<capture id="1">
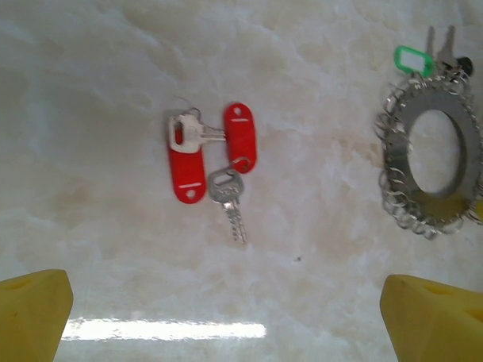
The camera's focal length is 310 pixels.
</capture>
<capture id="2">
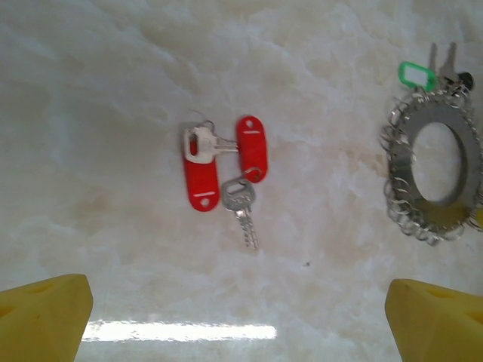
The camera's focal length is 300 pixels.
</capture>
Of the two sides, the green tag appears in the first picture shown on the right.
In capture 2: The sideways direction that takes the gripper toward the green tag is right.
